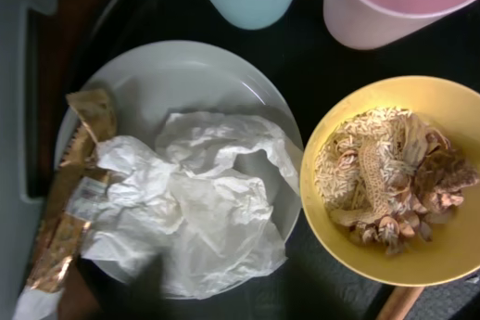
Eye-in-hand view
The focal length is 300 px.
If the yellow bowl at pixel x=448, y=105 were picked up and set down at the pink cup, it would have traveled across the image to the left.
Toward the yellow bowl at pixel x=448, y=105, the round black tray at pixel x=461, y=50 needs a camera-frame move of 0.03 m to the left, 0.04 m down and 0.03 m back.
The vertical direction in the image that takes the gripper toward the pink cup is up.
